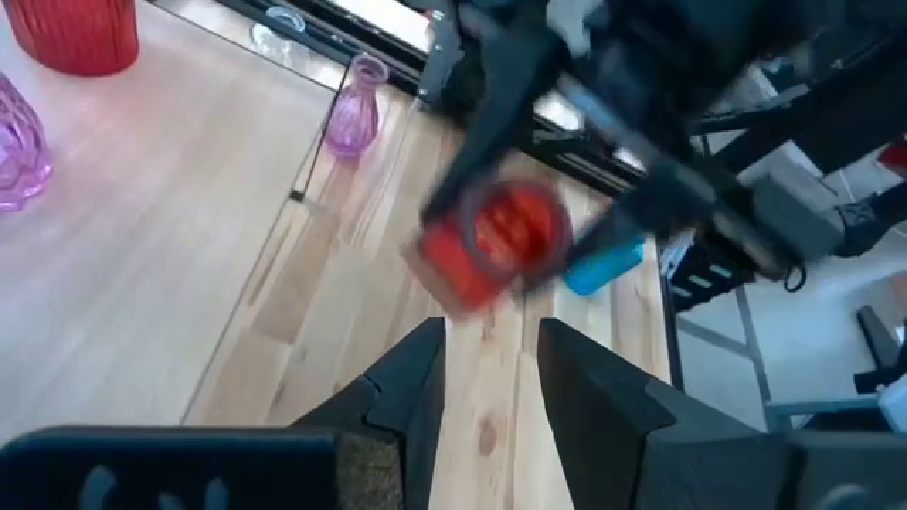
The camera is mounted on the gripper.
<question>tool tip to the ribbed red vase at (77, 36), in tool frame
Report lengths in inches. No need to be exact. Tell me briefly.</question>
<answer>Approximately 9 inches left, 3 inches up and 7 inches forward.</answer>
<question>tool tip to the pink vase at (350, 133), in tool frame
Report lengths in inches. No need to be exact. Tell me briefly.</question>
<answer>Approximately 5 inches left, 1 inch up and 16 inches forward.</answer>
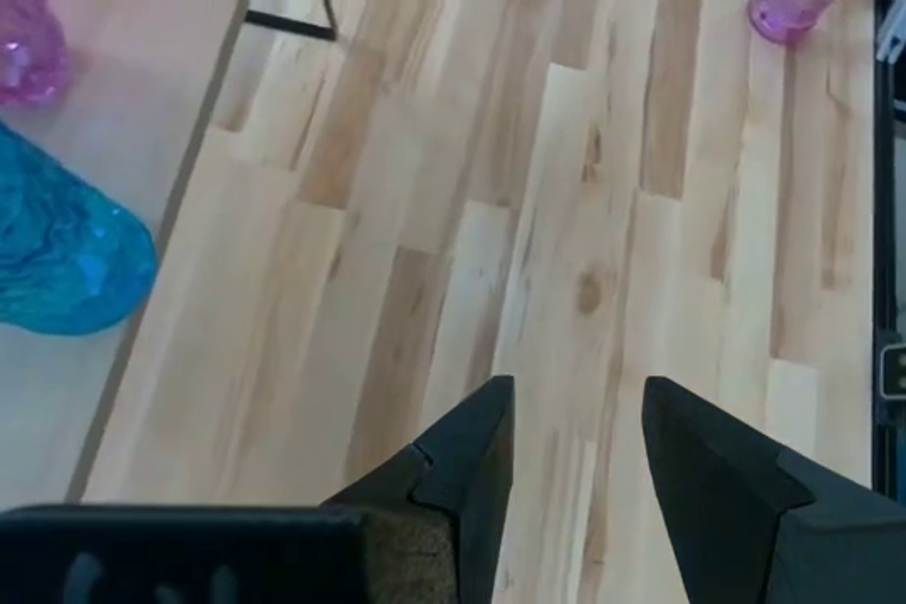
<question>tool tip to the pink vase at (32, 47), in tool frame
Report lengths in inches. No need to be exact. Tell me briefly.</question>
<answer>Approximately 9 inches left, 3 inches up and 6 inches forward.</answer>
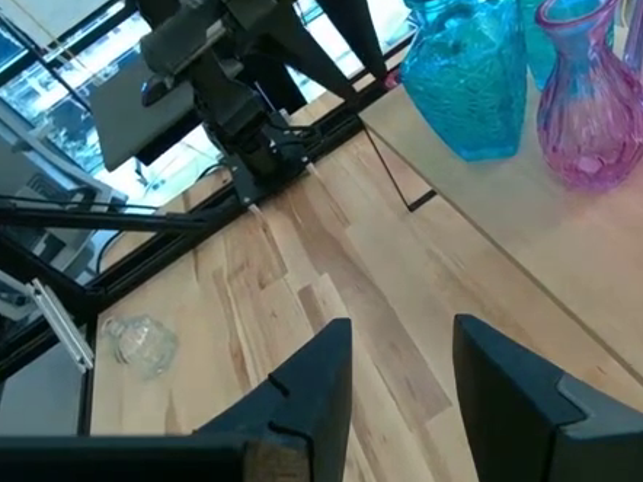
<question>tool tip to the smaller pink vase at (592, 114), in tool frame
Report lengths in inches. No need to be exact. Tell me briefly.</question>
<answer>Approximately 4 inches right, 2 inches up and 7 inches forward.</answer>
